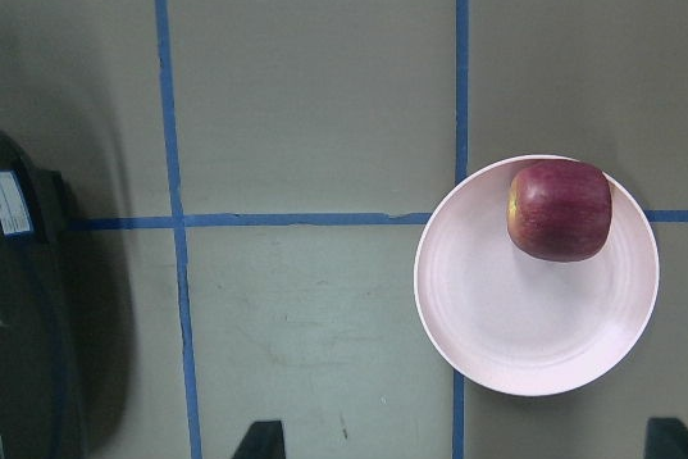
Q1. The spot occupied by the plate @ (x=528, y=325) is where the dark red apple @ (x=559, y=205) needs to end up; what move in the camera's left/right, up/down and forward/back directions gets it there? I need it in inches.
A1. 0.2 inches to the left, 3.5 inches down, 3.7 inches forward

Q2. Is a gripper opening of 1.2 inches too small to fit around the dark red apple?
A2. yes

